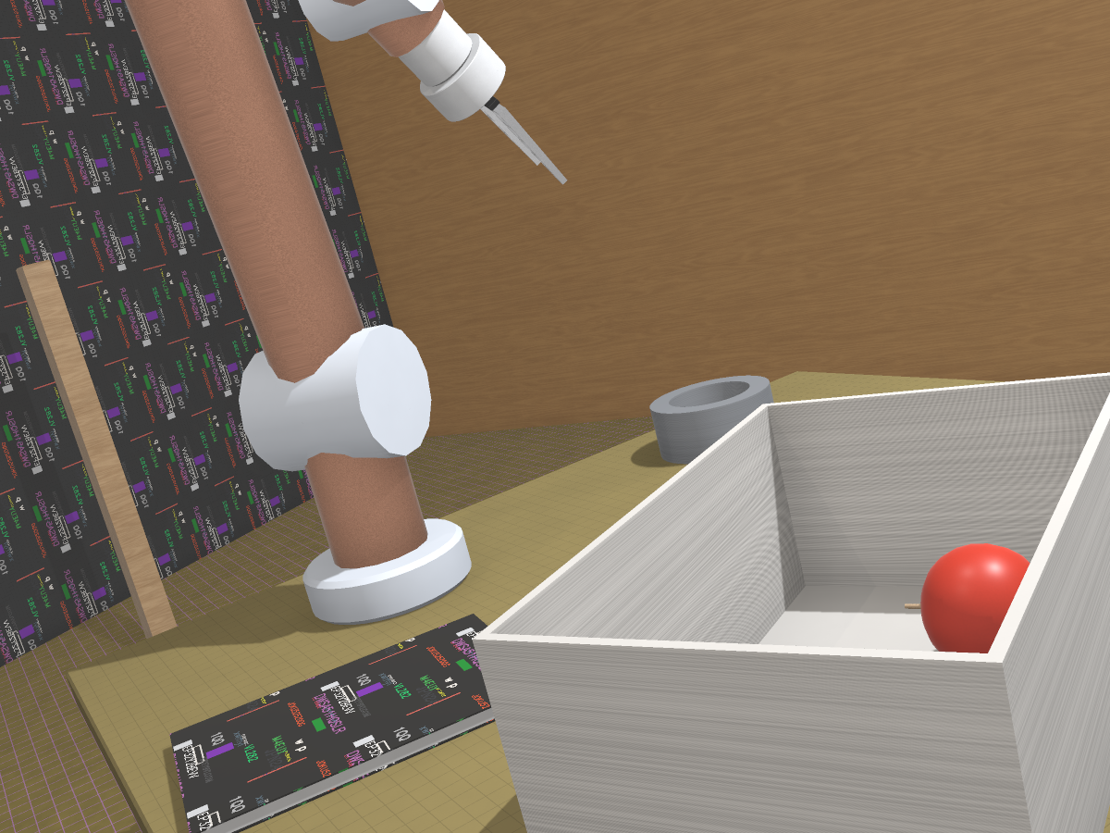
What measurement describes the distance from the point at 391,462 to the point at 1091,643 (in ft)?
1.728

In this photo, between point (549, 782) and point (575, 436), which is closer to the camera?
point (549, 782)

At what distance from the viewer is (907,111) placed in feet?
11.694

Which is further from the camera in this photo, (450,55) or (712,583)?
(450,55)

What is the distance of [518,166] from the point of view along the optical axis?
14.347 ft

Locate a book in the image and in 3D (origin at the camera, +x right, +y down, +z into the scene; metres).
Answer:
(331,729), at (-0.129, 0.181, 0.658)

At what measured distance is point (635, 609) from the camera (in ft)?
1.770

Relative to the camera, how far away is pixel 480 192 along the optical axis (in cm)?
450.3

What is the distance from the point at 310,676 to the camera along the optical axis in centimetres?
76.7

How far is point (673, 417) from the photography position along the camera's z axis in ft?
3.339

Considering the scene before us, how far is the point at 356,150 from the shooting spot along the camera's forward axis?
4.762m

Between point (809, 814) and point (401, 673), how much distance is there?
0.371 metres

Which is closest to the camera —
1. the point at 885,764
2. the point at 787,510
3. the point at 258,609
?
the point at 885,764

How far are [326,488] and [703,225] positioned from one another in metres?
3.362

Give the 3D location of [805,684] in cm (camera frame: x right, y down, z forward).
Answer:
(8.2, 8.7, 37.2)

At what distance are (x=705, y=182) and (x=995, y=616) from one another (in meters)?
3.603

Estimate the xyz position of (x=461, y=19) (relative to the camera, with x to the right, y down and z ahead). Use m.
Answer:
(-0.354, -1.494, 4.300)

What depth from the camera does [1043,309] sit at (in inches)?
139.39
